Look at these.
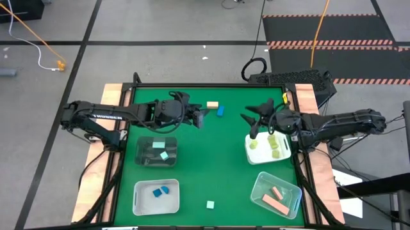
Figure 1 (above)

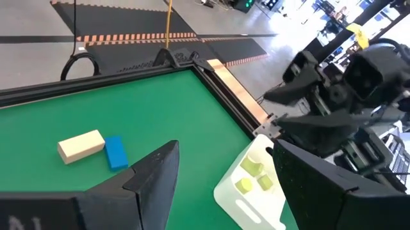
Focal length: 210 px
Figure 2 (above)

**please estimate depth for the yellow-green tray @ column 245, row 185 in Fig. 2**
40.5 centimeters

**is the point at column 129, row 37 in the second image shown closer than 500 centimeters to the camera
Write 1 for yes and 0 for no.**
1

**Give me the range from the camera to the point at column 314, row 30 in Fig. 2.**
431.1 centimeters

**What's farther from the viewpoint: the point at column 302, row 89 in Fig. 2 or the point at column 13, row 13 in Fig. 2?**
The point at column 13, row 13 in Fig. 2

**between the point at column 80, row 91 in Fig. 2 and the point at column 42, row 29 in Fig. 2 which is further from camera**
The point at column 42, row 29 in Fig. 2

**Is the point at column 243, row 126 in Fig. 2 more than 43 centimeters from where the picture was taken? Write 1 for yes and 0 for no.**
1

